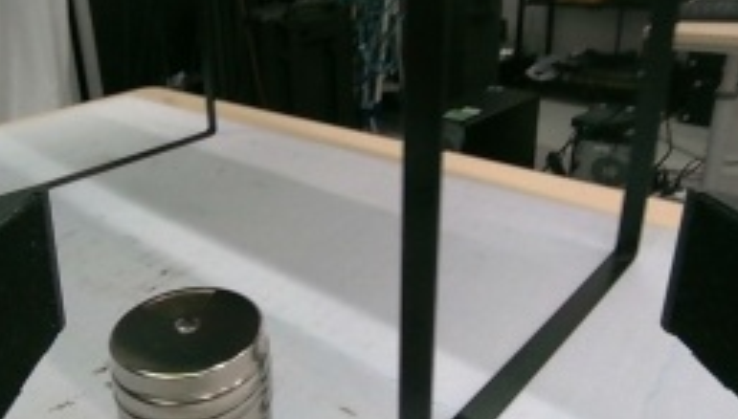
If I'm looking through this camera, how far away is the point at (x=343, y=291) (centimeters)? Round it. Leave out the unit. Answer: 32
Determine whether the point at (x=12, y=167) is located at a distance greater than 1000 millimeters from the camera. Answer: Nope
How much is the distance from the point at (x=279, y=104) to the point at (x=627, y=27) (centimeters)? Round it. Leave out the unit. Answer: 187
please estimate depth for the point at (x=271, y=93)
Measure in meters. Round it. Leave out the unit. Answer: 2.11
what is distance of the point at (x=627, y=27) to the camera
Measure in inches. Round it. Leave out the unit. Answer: 121
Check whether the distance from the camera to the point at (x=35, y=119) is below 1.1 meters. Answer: Yep
